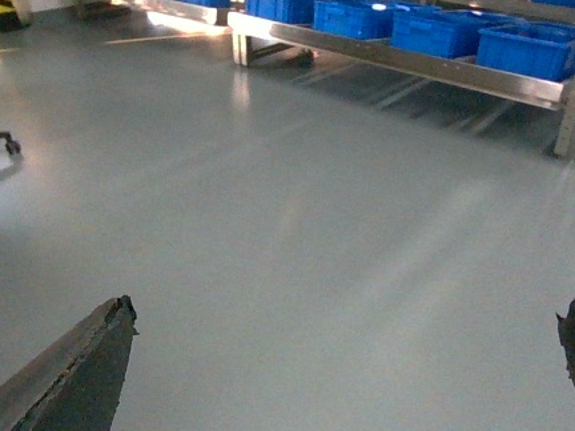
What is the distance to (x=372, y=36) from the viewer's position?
2642 millimetres

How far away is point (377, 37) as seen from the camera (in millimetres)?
2672

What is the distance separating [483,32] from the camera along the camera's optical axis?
2.22 m

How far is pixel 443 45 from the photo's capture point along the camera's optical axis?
2.38 m

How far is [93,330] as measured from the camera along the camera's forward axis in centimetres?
8.8

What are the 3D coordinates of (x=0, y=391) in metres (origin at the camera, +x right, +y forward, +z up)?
(-0.040, 0.075, -0.024)

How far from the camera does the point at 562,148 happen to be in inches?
91.41

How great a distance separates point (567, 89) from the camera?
84.37 inches

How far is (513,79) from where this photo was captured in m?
2.19

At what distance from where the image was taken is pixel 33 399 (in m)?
0.07
